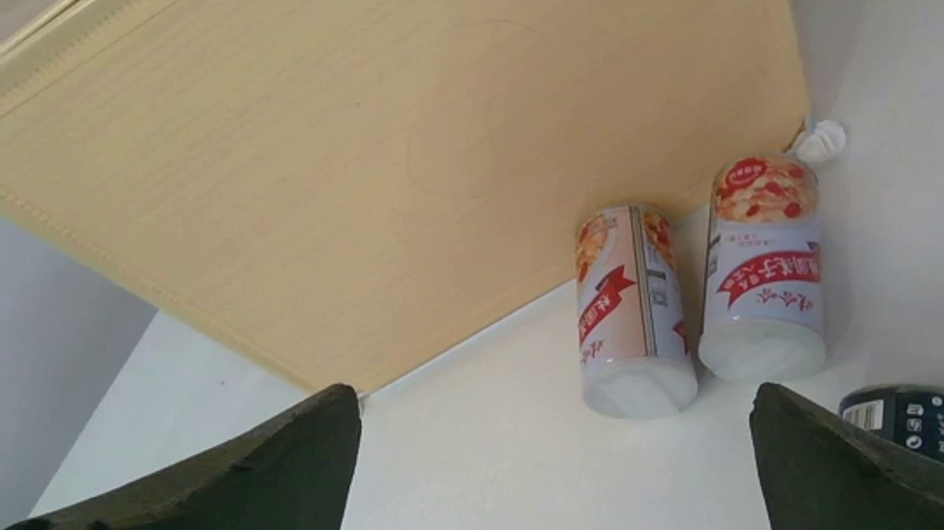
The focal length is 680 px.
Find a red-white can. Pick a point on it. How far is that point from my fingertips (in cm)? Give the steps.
Where the fingertips would meet: pixel (553, 398), depth ≈ 14.9 cm
Red-white can: pixel (762, 299), depth ≈ 35.1 cm
Ahead = object depth - fingertip depth = 35.1 - 14.9 = 20.2 cm
Right of the fingertips ≈ 10.5 cm
Down from the fingertips ≈ -2.8 cm
Total distance = √(ahead² + right² + down²) = √(20.2² + 10.5² + (-2.8)²) = 22.9 cm
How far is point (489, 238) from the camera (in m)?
0.44
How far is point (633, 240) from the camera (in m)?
0.41
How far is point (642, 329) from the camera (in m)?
0.38
